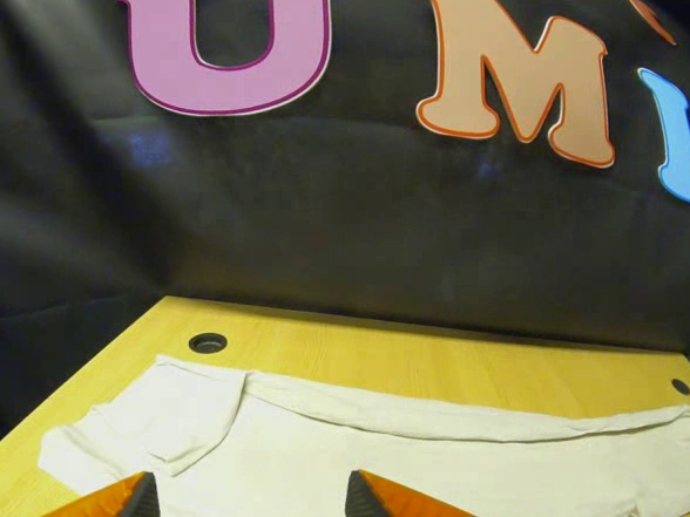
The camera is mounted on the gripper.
- Report the depth value at the wooden table located at x=441, y=366. A rough figure will do. Tell me briefly.
- The wooden table located at x=441, y=366 has a depth from the camera of 484 mm.
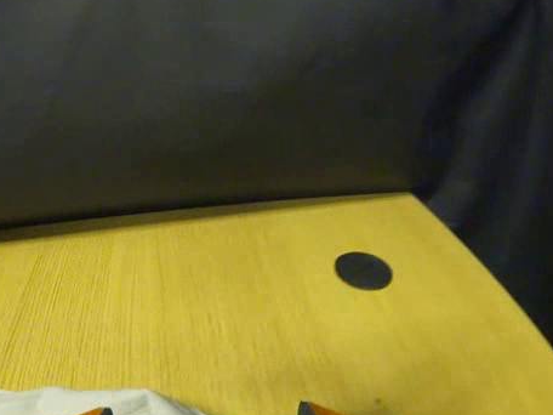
- Report the depth value at the surface at x=203, y=334. A rough figure will do. Tell me briefly.
- The surface at x=203, y=334 has a depth from the camera of 271 mm.
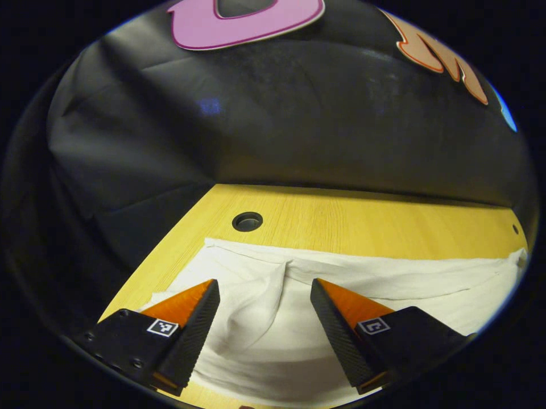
- Report the depth value at the yellow wooden table located at x=356, y=222. A rough figure will do. Tell me briefly.
- The yellow wooden table located at x=356, y=222 has a depth from the camera of 293 mm.
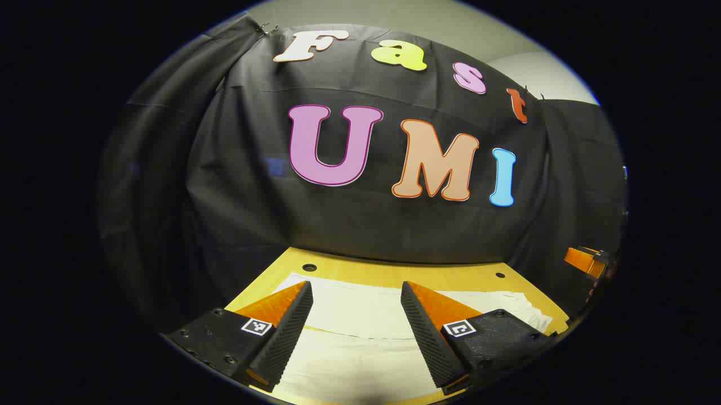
- Report the depth value at the surface at x=303, y=262. A rough figure will do. Tell me briefly.
- The surface at x=303, y=262 has a depth from the camera of 647 mm.
